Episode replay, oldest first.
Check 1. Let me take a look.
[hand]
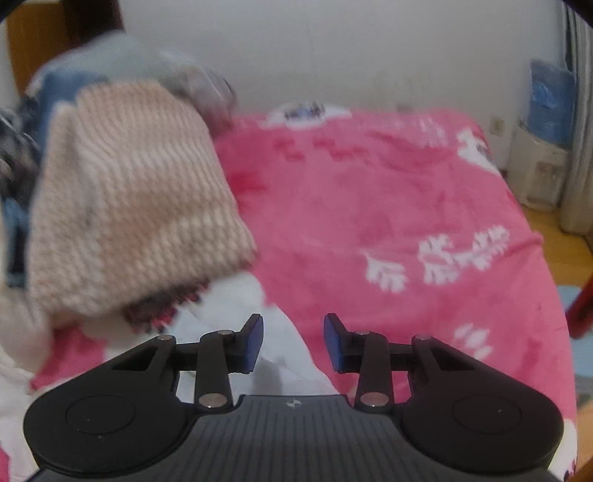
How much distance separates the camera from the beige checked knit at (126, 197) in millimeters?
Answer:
219mm
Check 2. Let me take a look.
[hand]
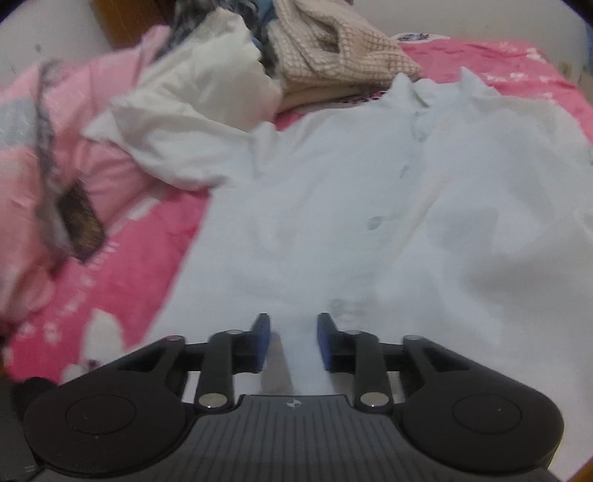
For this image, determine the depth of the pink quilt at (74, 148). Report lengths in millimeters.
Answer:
377mm
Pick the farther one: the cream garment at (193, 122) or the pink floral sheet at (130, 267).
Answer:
the cream garment
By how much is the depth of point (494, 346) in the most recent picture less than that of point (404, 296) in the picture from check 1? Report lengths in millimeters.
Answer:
106mm
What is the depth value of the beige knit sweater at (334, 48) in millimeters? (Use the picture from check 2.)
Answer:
349mm
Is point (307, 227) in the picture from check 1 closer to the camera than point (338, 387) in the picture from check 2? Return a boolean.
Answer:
false
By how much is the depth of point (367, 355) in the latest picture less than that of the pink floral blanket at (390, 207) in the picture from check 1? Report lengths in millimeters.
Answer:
235mm
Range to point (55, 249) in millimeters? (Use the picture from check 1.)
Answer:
199mm
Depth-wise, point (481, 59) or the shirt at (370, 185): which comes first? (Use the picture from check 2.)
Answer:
the shirt at (370, 185)
